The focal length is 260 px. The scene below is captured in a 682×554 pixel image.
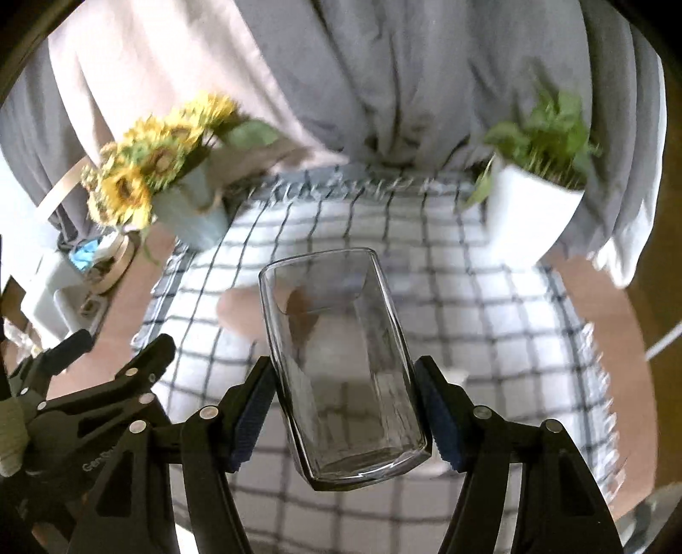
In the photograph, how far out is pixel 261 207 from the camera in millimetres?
493

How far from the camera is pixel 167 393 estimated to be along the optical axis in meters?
0.285

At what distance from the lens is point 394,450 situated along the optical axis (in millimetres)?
89

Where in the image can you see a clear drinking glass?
(337, 362)

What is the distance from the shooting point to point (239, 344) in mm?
320

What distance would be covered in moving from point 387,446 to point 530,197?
11.98 inches

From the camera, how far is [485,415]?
0.069 meters

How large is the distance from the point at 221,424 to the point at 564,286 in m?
0.439

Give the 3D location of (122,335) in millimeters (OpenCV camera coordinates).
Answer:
(-421, 81, 360)

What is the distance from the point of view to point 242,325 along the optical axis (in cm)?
28.3

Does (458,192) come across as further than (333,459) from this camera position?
Yes

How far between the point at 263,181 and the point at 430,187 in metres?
0.330

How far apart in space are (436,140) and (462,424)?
1.374ft

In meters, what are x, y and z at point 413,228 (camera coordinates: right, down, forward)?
(0.112, -0.103, 0.405)

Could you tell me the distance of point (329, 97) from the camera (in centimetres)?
33.3

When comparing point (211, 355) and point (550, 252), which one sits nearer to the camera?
point (211, 355)

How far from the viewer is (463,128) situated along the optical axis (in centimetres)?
32.8

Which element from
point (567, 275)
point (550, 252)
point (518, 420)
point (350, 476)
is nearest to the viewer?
point (350, 476)
